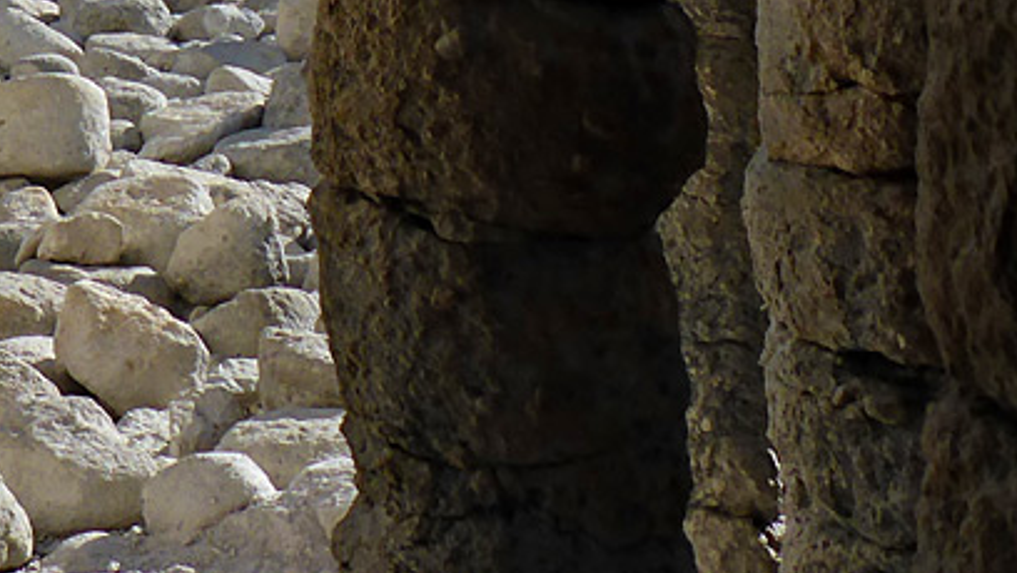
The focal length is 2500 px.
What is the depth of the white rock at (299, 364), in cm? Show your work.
Edges: (258, 368), (336, 369)
Physical size ≈ 19.2 cm
Apparent size = √((336 − 258)² + (369 − 368)²) = 78 px
Depth = focal length × physical size ÷ apparent size = 2500 × 19.2 ÷ 78 = 615.4 cm
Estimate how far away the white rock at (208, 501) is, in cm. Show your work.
Edges: (146, 529), (260, 468)
Physical size ≈ 28.8 cm
Apparent size = √((260 − 146)² + (529 − 468)²) = 129 px
Depth = focal length × physical size ÷ apparent size = 2500 × 28.8 ÷ 129 = 558.1 cm
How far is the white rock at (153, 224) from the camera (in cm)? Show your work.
Edges: (72, 211), (211, 211)
Physical size ≈ 39.7 cm
Apparent size = 211 − 72 = 139 px
Depth = focal length × physical size ÷ apparent size = 2500 × 39.7 ÷ 139 = 714.0 cm
